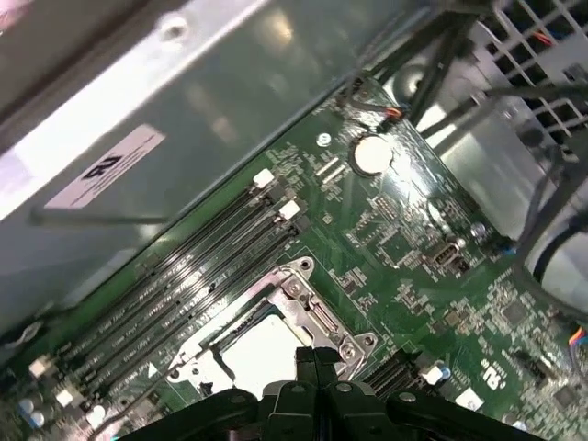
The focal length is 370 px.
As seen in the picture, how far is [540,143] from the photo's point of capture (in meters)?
0.218

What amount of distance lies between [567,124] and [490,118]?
0.039 metres

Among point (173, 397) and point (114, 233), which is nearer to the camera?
point (114, 233)

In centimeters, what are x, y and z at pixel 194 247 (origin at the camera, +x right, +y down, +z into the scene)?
(-5.3, 1.2, 19.8)

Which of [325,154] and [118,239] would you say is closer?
[118,239]

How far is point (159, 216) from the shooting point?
0.169 metres

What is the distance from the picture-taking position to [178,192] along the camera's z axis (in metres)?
0.158

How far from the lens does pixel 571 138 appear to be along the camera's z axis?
165mm

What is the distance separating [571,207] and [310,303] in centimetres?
17.1

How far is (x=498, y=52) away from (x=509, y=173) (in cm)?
6.9

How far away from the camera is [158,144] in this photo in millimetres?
98

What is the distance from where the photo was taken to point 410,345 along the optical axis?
0.206m

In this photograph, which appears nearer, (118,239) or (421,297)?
(118,239)

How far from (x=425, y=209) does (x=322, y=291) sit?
0.074 metres

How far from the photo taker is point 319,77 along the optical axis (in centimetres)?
16.2

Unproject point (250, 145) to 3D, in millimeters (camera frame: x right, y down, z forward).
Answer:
(-21, -39, 181)

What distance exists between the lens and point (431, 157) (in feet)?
0.669

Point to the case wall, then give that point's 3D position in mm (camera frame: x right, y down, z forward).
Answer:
(231, 91), at (-17, -38, 104)

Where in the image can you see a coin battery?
(370, 154)
